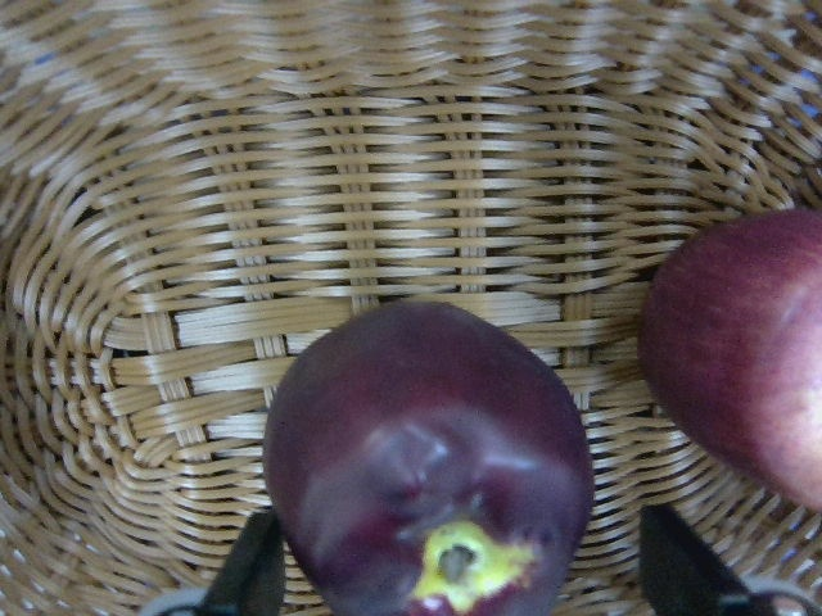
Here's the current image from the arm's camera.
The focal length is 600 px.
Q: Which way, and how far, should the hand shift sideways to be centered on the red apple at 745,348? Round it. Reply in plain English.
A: Centering the tool tip on the red apple at 745,348 calls for a sideways translation of 0.07 meters right.
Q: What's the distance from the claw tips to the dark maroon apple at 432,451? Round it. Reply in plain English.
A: Right now, the dark maroon apple at 432,451 is 0.06 meters from the gripper tips.
